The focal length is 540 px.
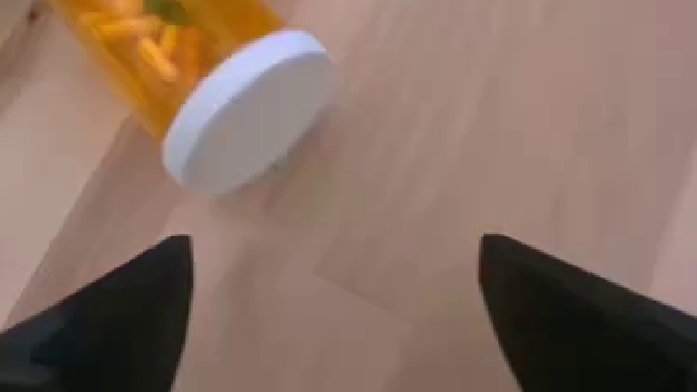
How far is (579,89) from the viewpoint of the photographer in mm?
151

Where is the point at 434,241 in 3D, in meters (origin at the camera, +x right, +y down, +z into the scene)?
(0.022, 0.012, 0.143)

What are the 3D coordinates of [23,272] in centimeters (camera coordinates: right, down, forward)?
(-8.9, 2.1, 13.8)

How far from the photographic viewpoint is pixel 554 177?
0.146m

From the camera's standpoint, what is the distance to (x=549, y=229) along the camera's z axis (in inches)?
5.67

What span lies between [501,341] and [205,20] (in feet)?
0.291

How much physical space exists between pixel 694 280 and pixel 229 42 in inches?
5.01

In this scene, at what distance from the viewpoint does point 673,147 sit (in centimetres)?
14.9

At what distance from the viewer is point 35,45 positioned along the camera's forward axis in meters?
0.149

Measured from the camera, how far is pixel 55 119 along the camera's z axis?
0.145 metres

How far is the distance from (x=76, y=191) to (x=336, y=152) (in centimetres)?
7.4

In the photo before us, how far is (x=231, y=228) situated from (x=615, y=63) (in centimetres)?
11.4

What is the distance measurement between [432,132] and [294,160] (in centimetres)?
3.8

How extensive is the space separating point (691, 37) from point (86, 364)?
0.552ft

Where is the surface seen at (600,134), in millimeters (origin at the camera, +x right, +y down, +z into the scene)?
(67, -17, 149)

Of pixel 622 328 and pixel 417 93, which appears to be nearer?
pixel 622 328

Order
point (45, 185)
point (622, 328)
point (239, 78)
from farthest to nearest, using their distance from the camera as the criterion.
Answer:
1. point (45, 185)
2. point (239, 78)
3. point (622, 328)

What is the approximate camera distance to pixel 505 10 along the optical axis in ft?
0.506

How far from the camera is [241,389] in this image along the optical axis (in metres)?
0.135

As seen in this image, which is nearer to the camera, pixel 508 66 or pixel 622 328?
pixel 622 328

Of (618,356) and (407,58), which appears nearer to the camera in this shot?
(618,356)

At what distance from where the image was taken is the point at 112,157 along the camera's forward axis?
0.144m

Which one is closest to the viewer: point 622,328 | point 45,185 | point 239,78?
point 622,328
